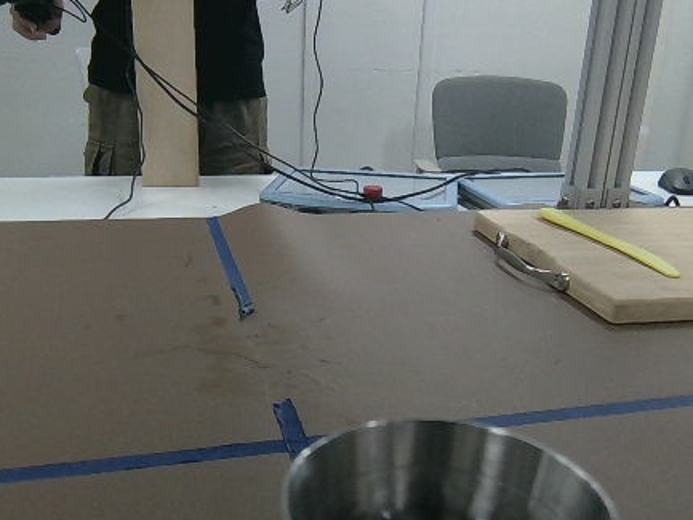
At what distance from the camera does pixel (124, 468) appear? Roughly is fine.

I'd say 310 mm.

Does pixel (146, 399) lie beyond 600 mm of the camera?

No.

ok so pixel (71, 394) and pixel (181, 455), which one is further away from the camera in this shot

Pixel (71, 394) is more distant.

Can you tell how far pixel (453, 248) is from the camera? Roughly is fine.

I'd say 638 mm.

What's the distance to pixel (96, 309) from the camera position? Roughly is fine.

477 mm, roughly.

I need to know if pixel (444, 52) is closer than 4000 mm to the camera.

Yes.

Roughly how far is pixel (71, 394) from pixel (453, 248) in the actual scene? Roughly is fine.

Roughly 361 mm.

